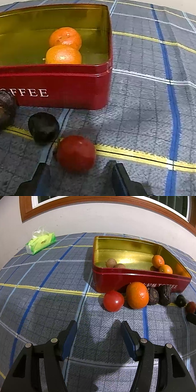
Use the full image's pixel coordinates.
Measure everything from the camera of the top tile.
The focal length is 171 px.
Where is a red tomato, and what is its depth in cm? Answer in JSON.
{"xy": [76, 154], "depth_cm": 11.5}
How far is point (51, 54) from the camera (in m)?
0.170
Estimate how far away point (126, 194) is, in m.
0.082
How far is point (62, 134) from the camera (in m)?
0.149
